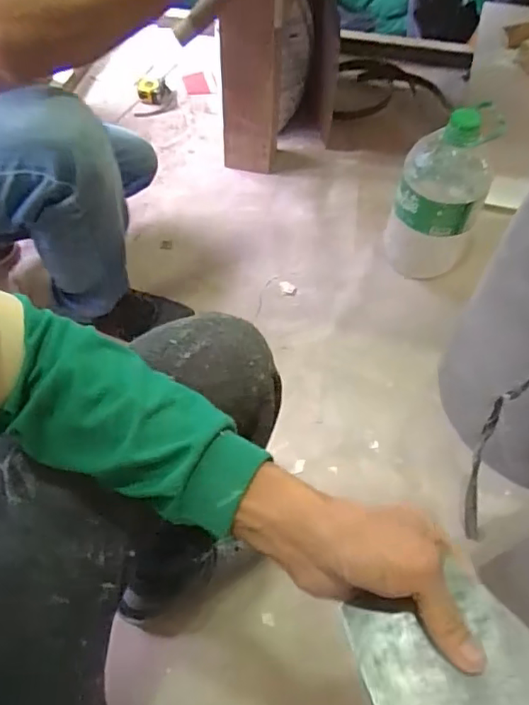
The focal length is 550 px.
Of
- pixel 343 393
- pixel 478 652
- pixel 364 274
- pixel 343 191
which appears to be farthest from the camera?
pixel 343 191

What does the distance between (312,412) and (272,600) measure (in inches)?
12.10

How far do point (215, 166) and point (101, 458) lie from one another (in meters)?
1.052

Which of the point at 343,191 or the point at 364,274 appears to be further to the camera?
the point at 343,191

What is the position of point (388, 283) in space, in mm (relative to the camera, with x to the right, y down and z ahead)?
(238, -132, 1086)

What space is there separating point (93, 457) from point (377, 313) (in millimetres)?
801

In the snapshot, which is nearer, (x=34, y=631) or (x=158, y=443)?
(x=158, y=443)

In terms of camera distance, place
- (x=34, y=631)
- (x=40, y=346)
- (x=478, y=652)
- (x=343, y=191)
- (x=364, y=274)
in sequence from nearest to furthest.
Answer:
(x=478, y=652) < (x=40, y=346) < (x=34, y=631) < (x=364, y=274) < (x=343, y=191)

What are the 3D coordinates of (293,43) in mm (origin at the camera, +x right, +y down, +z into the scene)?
(58, -639, 1179)

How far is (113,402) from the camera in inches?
13.84

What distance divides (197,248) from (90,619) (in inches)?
32.94

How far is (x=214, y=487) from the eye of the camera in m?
0.330

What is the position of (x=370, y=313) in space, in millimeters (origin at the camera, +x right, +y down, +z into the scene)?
(201, -72, 1070)

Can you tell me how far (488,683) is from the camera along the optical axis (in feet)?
0.972

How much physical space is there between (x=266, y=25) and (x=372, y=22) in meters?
1.282

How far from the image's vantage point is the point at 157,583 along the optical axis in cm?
63.1

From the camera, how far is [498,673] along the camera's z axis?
0.300m

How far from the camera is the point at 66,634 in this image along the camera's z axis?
0.429m

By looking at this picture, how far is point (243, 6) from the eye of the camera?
0.897 meters

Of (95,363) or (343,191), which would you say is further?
(343,191)

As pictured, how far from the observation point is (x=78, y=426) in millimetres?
348

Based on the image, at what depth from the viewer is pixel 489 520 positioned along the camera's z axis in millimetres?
840

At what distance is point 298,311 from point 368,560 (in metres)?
0.774
